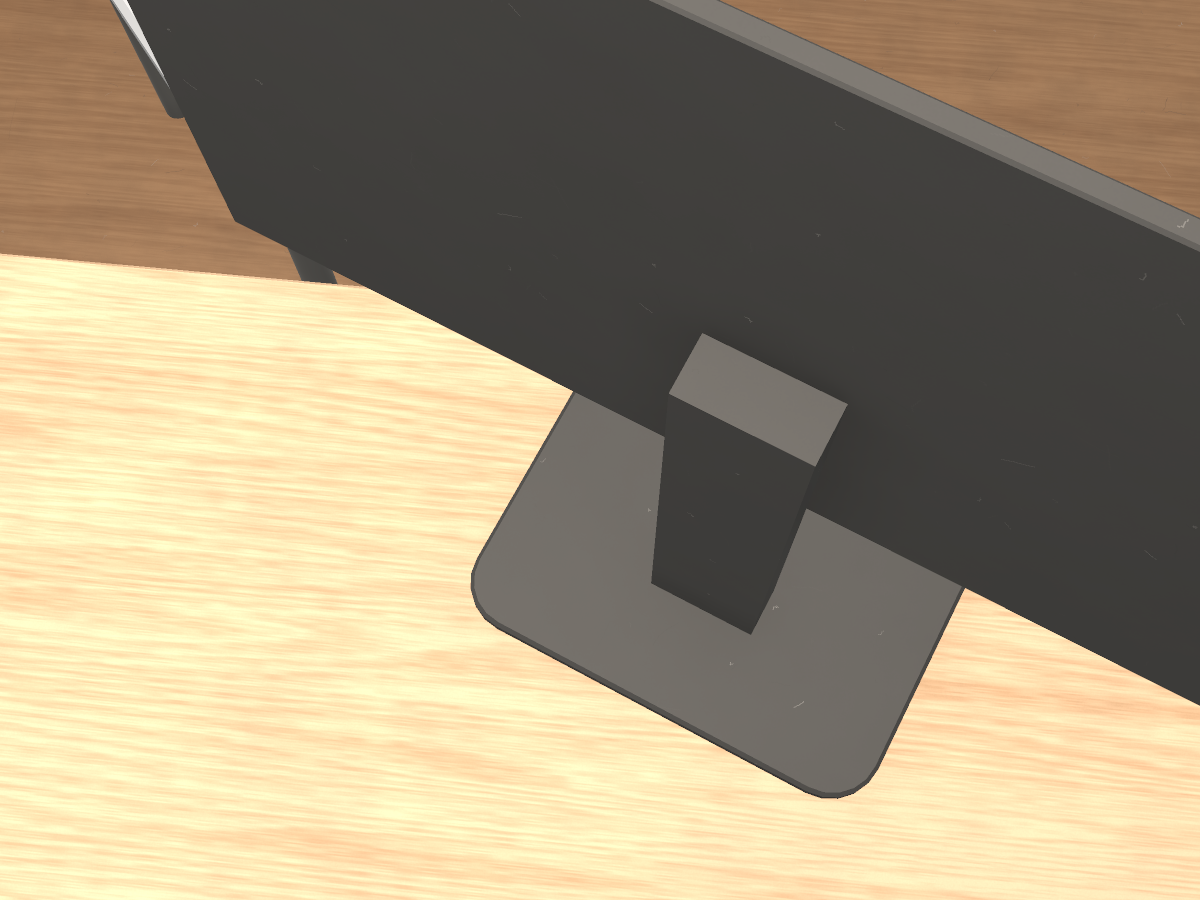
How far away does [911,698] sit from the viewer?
31.37 inches

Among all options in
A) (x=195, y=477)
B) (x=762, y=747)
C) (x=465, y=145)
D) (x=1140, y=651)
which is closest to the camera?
(x=465, y=145)

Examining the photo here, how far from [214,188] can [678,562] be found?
1.14 meters

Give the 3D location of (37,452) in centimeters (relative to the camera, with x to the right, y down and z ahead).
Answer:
(-28.9, 0.1, 84.8)

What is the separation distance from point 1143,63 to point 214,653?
135.2cm

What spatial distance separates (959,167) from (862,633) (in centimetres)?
44.0

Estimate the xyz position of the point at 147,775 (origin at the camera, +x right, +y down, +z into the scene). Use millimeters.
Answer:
(-218, 157, 796)

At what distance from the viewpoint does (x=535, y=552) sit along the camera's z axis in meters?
0.82

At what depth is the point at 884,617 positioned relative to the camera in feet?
2.65

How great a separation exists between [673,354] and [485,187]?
9.7 cm

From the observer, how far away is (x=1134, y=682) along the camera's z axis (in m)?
0.81

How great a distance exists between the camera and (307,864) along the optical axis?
782 mm

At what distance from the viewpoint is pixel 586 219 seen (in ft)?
1.75

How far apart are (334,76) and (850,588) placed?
39.7cm

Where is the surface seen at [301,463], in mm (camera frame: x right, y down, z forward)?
(-153, 7, 845)

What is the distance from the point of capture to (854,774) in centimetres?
78.4

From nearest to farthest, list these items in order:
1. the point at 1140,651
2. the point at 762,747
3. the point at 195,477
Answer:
the point at 1140,651 < the point at 762,747 < the point at 195,477

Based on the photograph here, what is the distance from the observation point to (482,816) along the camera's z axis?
2.588 feet

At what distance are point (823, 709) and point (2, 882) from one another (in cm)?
39.8

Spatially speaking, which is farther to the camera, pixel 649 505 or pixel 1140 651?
pixel 649 505

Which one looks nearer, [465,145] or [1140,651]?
[465,145]

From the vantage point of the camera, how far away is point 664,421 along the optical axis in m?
0.67
